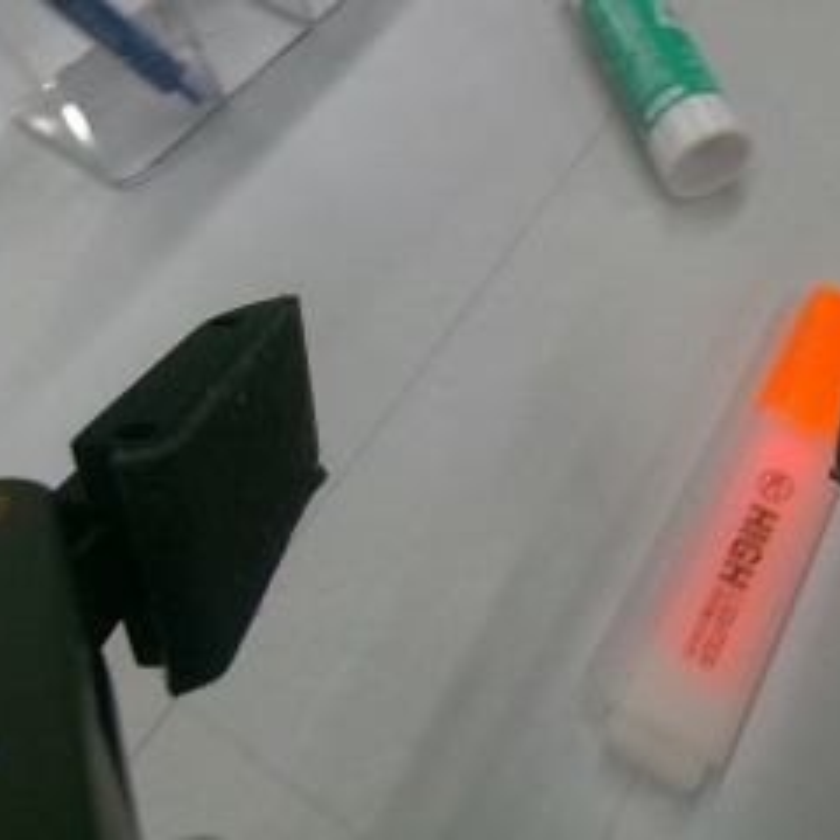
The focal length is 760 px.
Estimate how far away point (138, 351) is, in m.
0.203
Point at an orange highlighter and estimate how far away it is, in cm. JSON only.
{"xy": [684, 687], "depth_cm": 14.9}
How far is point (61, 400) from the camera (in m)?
0.197
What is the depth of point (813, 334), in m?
0.182
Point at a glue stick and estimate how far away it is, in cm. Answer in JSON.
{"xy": [694, 138], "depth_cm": 19.7}
